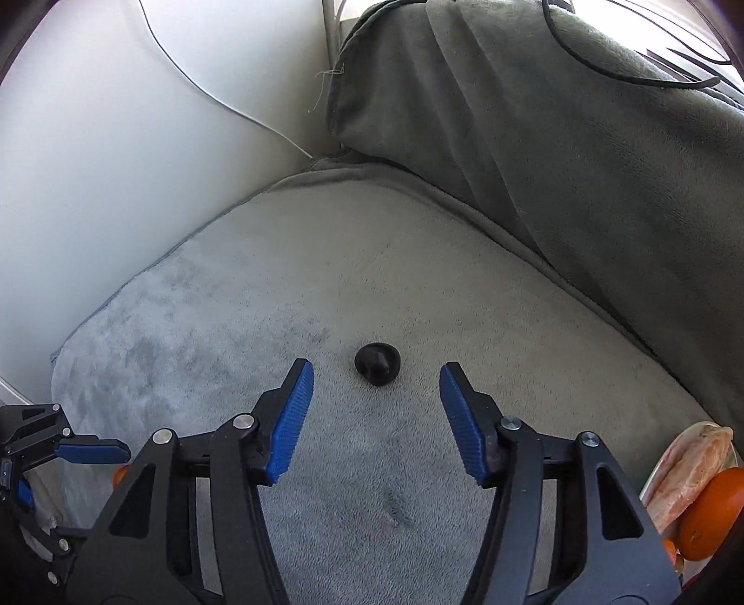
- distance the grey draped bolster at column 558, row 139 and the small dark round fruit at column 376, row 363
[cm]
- Roughly 17.2 centimeters.
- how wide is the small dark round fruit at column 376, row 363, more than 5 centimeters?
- No.
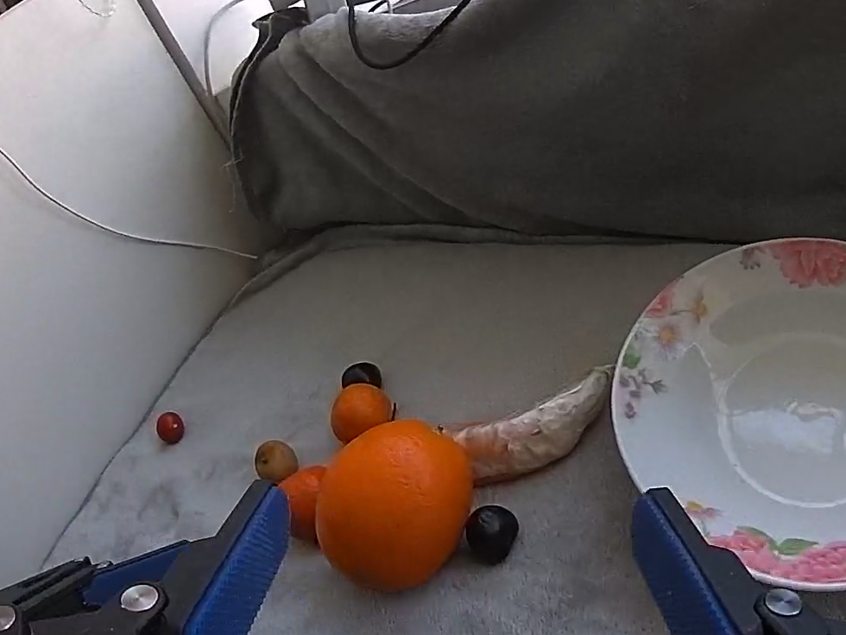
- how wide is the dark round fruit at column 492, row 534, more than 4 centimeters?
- No.
